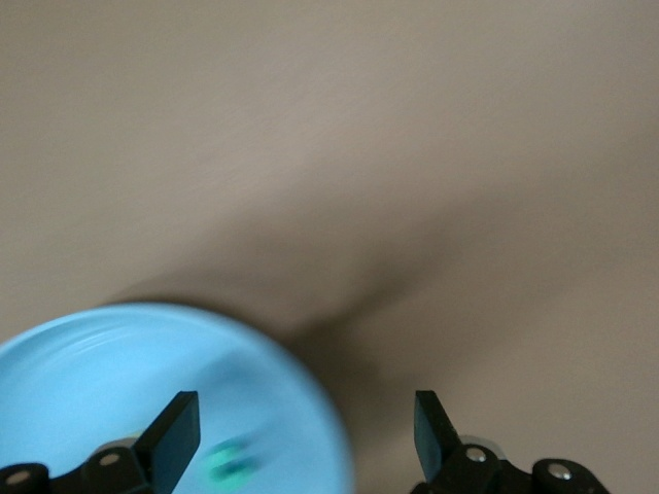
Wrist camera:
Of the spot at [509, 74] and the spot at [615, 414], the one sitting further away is the spot at [615, 414].
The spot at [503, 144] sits 21.1 centimetres from the camera.
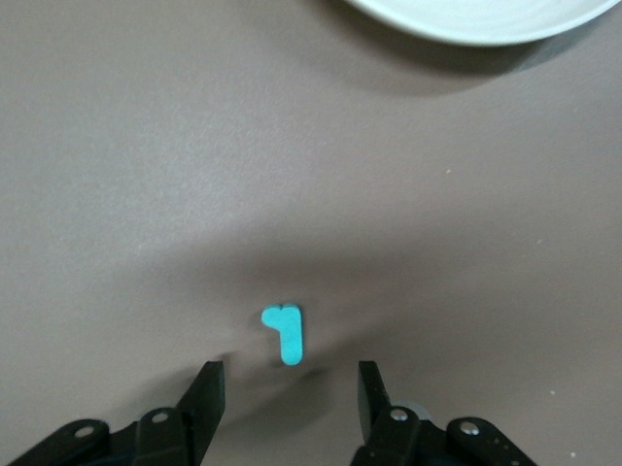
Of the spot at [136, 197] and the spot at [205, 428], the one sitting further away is the spot at [136, 197].
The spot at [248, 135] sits 16.4 centimetres from the camera.
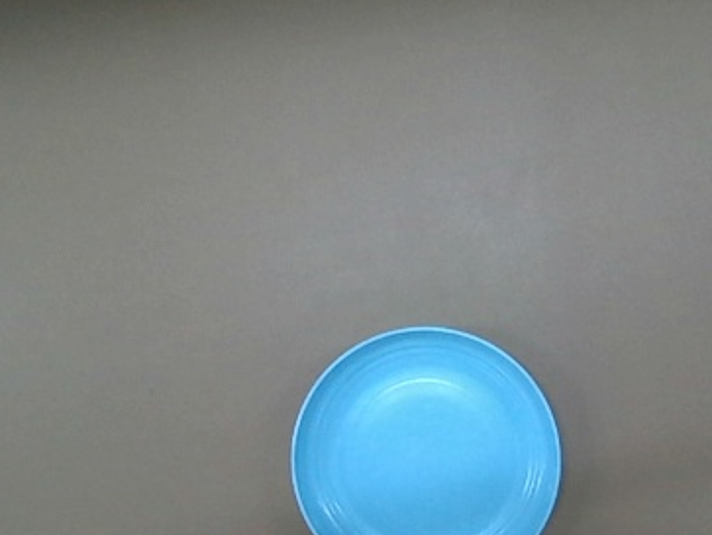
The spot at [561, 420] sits 55.3 centimetres from the camera.
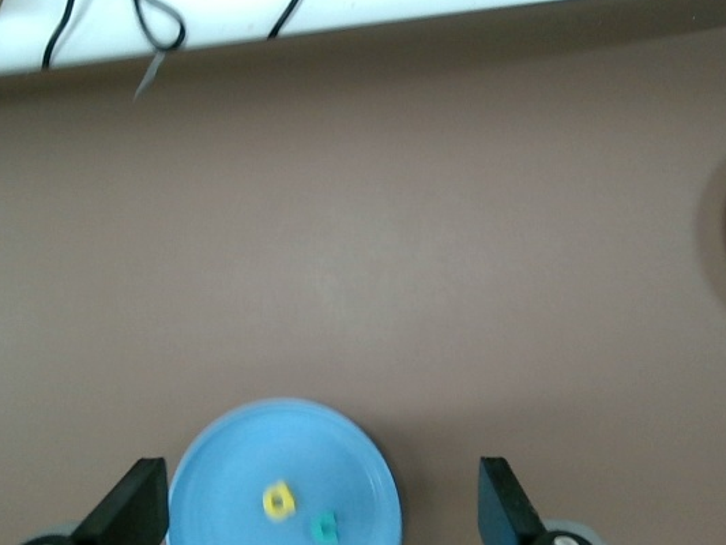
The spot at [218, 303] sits 48.7 centimetres from the camera.
